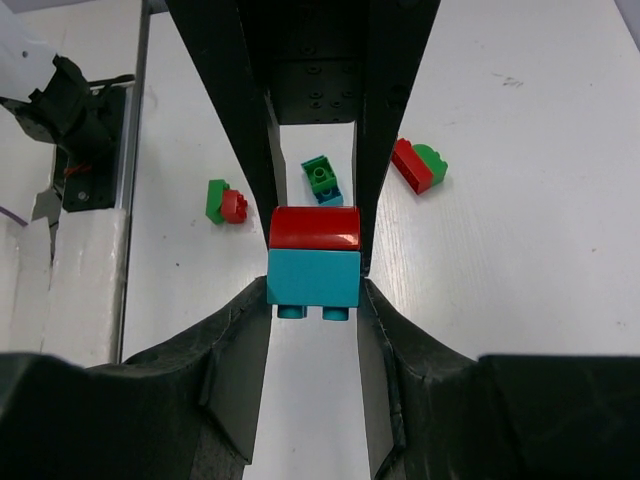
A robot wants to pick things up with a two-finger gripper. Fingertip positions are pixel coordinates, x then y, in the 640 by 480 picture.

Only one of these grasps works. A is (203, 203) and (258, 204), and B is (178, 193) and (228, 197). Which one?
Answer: A

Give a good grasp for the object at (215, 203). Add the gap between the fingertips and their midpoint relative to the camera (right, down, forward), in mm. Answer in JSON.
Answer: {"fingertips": [[204, 224], [249, 190]], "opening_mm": 71, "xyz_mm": [-128, -39, 498]}

